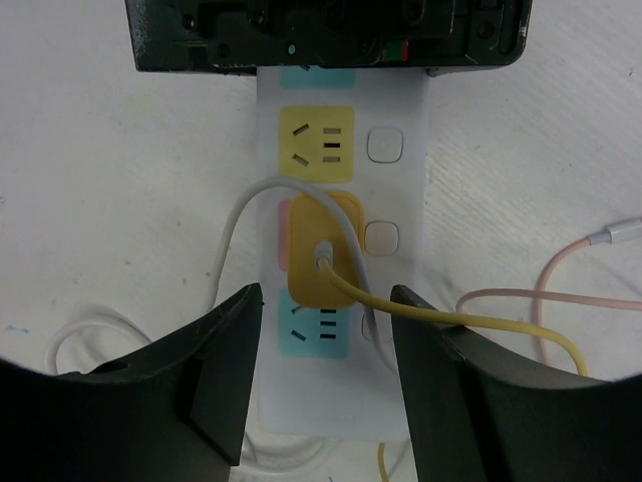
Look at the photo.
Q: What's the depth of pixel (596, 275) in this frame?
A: around 20.1 centimetres
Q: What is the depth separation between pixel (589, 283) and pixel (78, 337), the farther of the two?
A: around 3.7 centimetres
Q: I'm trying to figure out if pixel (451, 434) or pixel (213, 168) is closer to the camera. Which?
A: pixel (451, 434)
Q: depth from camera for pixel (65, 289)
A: around 23.6 centimetres
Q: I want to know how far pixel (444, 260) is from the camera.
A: around 20.9 centimetres
